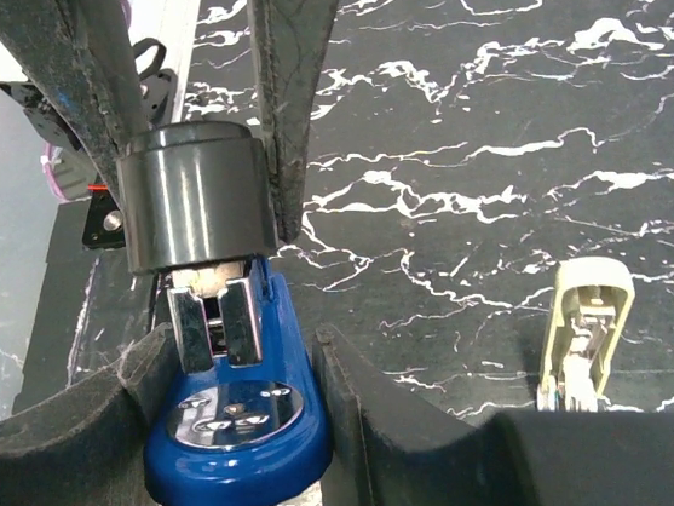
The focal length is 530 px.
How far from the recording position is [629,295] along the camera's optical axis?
232mm

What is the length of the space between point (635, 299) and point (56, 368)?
1.403ft

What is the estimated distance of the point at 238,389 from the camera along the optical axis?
99 millimetres

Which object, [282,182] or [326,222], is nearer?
[282,182]

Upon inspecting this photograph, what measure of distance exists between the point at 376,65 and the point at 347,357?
394 millimetres

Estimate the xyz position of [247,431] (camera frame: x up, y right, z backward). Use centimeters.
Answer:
(-3.1, -1.6, -9.0)

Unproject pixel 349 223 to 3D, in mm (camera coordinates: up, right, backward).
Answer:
(22, 8, -404)

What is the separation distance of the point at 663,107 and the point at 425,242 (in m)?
0.180

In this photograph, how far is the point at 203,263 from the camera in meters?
0.085

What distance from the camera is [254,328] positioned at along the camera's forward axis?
0.094 meters

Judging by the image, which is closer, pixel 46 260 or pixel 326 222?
pixel 326 222

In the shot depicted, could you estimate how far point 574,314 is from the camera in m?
0.246

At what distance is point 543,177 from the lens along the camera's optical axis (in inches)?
15.03

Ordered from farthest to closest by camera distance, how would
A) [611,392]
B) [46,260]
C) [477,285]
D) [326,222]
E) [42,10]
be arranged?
[46,260] → [326,222] → [477,285] → [611,392] → [42,10]

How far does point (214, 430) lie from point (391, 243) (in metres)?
0.306

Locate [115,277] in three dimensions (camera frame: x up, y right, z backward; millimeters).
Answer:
(-22, -195, -441)

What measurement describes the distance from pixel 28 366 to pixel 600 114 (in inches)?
19.32

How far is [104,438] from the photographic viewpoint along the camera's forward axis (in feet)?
0.262

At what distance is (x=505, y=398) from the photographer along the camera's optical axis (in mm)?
327

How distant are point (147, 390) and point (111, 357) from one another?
34.2 centimetres

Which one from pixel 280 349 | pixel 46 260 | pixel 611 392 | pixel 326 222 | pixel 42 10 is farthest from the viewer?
pixel 46 260

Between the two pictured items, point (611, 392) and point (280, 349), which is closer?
point (280, 349)

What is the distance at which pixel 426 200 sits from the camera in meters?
0.397
